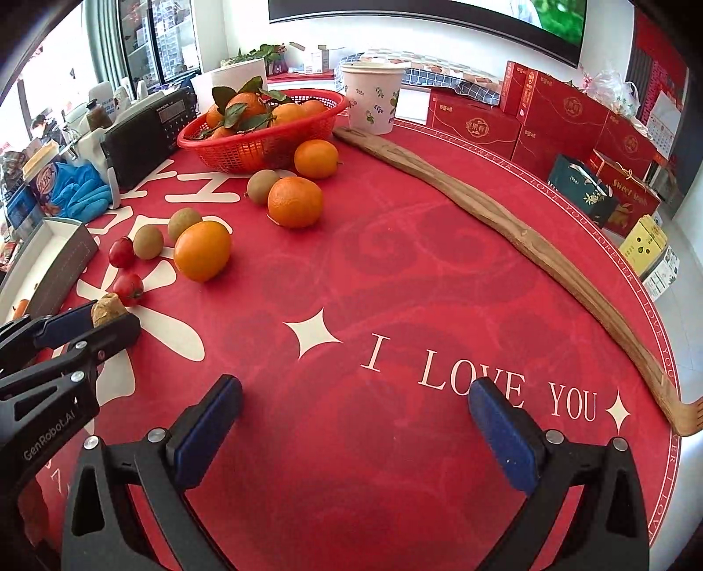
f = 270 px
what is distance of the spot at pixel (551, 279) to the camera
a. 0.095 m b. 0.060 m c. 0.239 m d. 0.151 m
d
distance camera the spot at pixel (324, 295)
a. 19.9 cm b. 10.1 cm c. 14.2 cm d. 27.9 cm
c
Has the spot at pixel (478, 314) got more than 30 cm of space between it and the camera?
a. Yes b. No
b
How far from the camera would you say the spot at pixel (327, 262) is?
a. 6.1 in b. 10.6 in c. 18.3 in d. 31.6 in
a
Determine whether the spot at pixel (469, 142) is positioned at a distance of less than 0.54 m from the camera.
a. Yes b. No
a
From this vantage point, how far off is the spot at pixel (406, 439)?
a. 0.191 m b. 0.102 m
b
